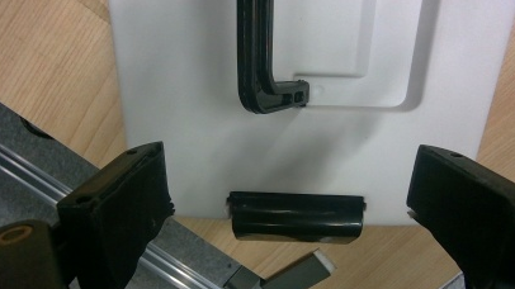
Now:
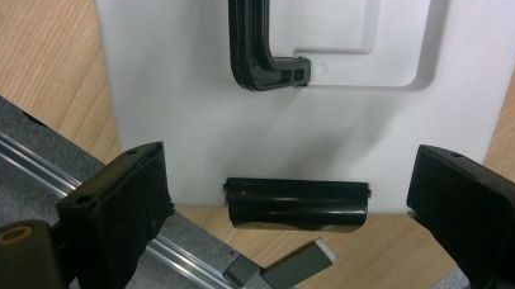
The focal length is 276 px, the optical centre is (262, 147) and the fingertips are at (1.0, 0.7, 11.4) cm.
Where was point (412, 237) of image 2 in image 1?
[407, 248]
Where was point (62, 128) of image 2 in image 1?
[73, 143]
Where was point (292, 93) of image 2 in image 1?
[292, 113]
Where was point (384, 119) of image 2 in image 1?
[378, 136]
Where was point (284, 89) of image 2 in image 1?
[285, 110]
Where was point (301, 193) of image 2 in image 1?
[299, 206]
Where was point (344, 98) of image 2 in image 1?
[340, 117]
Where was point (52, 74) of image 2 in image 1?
[66, 92]
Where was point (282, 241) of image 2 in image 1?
[281, 252]
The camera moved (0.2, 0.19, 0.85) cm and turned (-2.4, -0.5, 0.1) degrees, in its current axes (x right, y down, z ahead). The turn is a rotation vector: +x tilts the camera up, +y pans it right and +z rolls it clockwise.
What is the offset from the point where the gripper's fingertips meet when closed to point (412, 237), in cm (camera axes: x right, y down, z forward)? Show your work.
In image 1: (407, 248)
Lens distortion: small
With the camera's turn undone = (407, 248) rotated by (2.4, 0.5, -0.1) degrees = (408, 235)
Parallax in x = 408 − 412 = -4 px, too small to triangulate
Depth by eye ≈ 16.8 cm
Right of the camera = (x − centre x) × depth ÷ focal length = (412 − 262) × 16.8 ÷ 276 = 9.1 cm
Down from the camera = (y − centre y) × depth ÷ focal length = (237 − 147) × 16.8 ÷ 276 = 5.5 cm
From the fingertips = (right, down, depth) − fingertips = (9.1, 5.5, 16.8) − (1.0, 0.7, 11.4) = (8.1, 4.8, 5.4) cm
Would closing now pinch that exact spot? no
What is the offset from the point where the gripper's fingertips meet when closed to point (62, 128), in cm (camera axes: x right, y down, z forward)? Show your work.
In image 1: (73, 143)
Lens distortion: small
With the camera's turn undone = (73, 143) rotated by (2.4, 0.5, -0.1) degrees = (76, 132)
Parallax in x = 76 − 62 = 14 px
Pixels from centre = 76 − 262 = -186 px
Depth = (focal length × move right − pixels from centre × move ahead) ÷ parallax = (276 × 0.2 − (-186) × 0.85) ÷ 14 = (55.2 − (-158.1)) ÷ 14 = 213.3 ÷ 14 = 15.2 cm
Right of the camera = (x − centre x) × depth ÷ focal length = (62 − 262) × 15.2 ÷ 276 = -11.0 cm
Down from the camera = (y − centre y) × depth ÷ focal length = (128 − 147) × 15.2 ÷ 276 = -1.0 cm
From the fingertips = (right, down, depth) − fingertips = (-11.0, -1.0, 15.2) − (1.0, 0.7, 11.4) = (-12.0, -1.7, 3.8) cm
Would closing now pinch that exact spot? no
